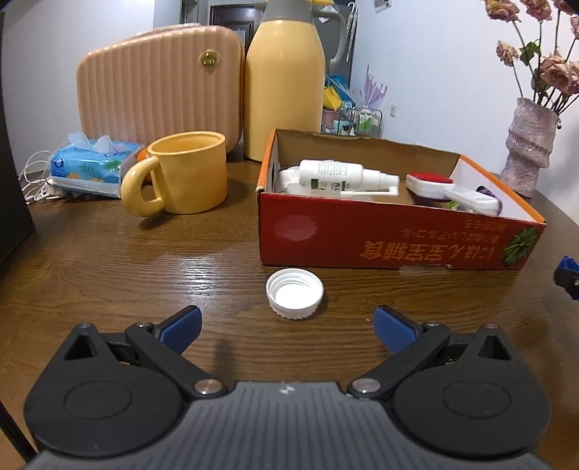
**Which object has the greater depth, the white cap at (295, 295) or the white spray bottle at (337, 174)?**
white spray bottle

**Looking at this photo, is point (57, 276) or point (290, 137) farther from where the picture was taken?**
point (290, 137)

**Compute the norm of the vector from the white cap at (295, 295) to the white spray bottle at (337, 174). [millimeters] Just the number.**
119

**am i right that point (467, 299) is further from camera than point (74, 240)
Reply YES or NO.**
NO.

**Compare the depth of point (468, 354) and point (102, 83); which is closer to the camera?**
point (468, 354)

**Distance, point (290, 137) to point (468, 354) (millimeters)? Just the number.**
368

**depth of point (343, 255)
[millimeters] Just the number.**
225

